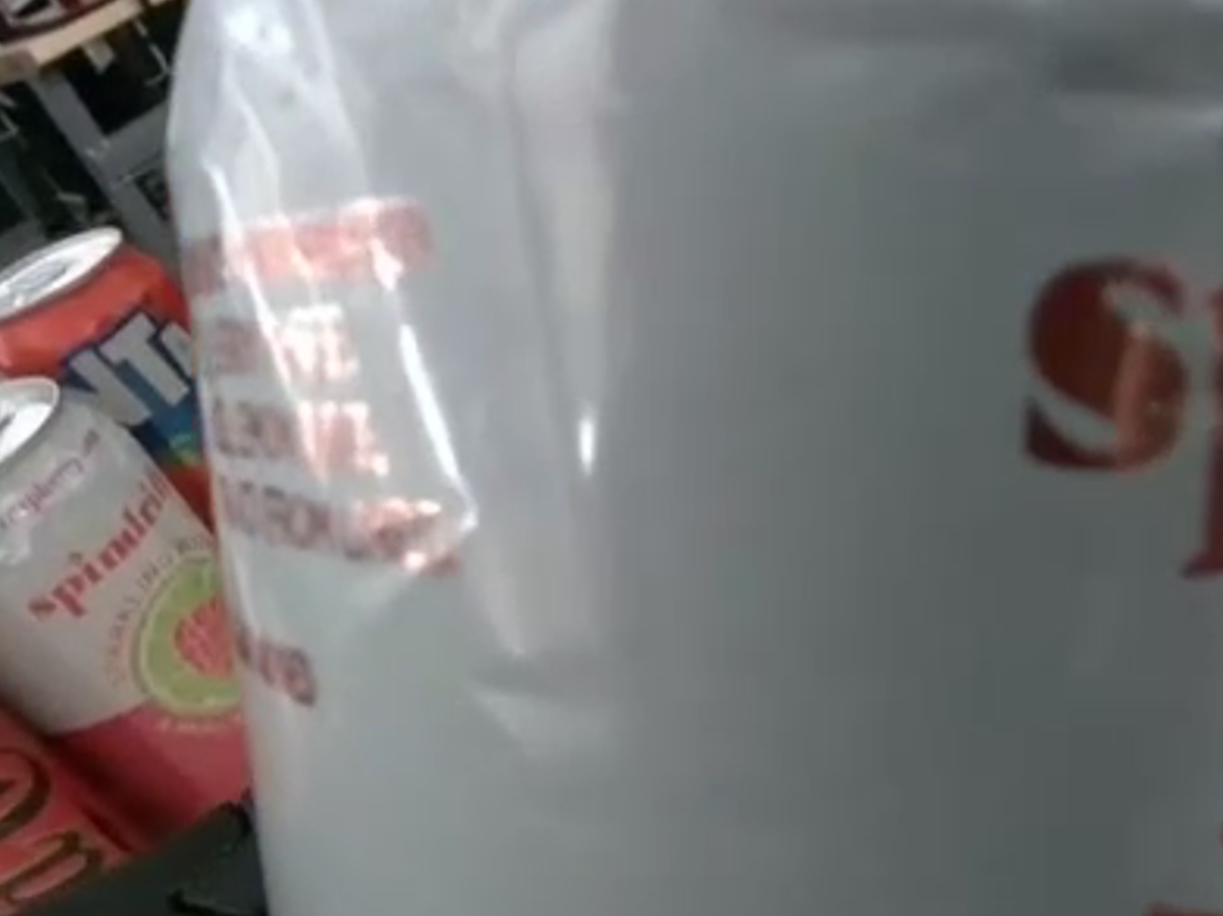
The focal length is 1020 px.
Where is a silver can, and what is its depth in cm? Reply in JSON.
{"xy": [29, 542], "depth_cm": 22.0}
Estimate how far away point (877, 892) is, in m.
0.05
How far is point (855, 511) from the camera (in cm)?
4.7
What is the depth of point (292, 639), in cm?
5.7
